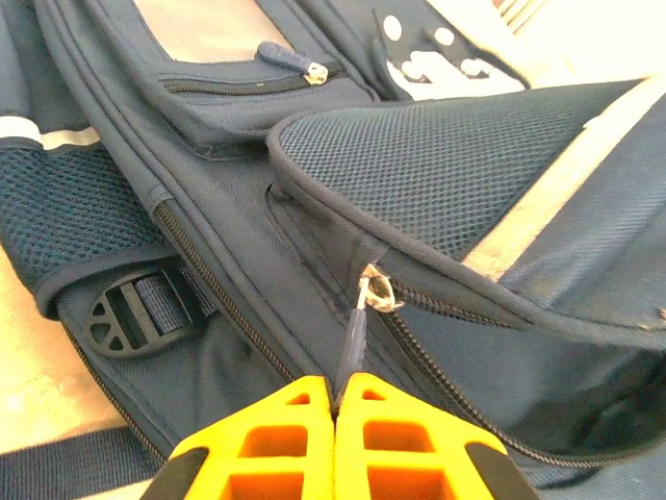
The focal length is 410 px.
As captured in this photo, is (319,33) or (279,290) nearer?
(279,290)

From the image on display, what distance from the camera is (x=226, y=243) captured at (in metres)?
0.137

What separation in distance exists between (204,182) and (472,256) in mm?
97

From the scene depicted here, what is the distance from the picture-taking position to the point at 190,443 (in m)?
0.065

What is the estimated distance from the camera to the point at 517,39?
2.365 feet

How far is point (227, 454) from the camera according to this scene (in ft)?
0.203

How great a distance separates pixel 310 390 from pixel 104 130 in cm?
13.0

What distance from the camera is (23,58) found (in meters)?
0.180

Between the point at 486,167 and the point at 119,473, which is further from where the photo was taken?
the point at 119,473

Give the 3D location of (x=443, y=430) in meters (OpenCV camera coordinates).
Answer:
(0.019, 0.030, 0.067)

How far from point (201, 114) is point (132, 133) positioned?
0.026 m

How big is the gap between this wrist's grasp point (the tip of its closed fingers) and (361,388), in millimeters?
13

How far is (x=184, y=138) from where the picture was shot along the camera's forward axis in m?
0.155

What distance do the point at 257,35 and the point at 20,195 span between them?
0.146m

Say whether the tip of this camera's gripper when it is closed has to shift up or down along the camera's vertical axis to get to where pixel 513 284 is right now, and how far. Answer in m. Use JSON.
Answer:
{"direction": "up", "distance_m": 0.027}

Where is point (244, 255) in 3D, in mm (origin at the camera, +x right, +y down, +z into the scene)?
(-29, 2, 137)

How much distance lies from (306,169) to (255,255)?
1.51 inches

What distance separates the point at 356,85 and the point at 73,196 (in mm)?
153

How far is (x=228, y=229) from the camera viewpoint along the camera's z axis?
0.456 feet

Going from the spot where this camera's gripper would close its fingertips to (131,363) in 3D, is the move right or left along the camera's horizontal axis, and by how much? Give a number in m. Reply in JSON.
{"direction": "left", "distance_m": 0.077}

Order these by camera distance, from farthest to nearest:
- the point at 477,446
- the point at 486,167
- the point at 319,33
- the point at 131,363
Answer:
1. the point at 319,33
2. the point at 131,363
3. the point at 486,167
4. the point at 477,446

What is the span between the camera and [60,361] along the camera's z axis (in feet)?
0.588

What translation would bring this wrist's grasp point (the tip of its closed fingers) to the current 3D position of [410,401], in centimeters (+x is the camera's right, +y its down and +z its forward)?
(1.3, -0.6, -1.6)

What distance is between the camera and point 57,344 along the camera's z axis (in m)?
0.182

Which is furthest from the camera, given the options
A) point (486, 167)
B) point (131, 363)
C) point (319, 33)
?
point (319, 33)

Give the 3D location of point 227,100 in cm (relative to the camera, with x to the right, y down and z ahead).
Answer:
(-4.4, -6.4, 17.5)

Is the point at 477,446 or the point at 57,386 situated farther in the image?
the point at 57,386
